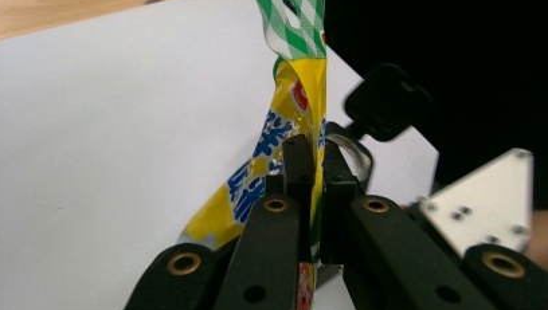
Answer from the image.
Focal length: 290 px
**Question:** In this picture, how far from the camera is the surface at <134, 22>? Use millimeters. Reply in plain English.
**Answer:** The depth is 362 millimeters.

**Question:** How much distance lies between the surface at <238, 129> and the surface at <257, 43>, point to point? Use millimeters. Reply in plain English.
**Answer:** The distance is about 181 millimeters.

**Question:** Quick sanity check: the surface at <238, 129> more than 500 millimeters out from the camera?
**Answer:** No.

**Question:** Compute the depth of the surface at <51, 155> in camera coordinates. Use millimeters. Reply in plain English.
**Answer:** About 245 millimeters.

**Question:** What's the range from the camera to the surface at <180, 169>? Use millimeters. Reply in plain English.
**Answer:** 296 millimeters or so.

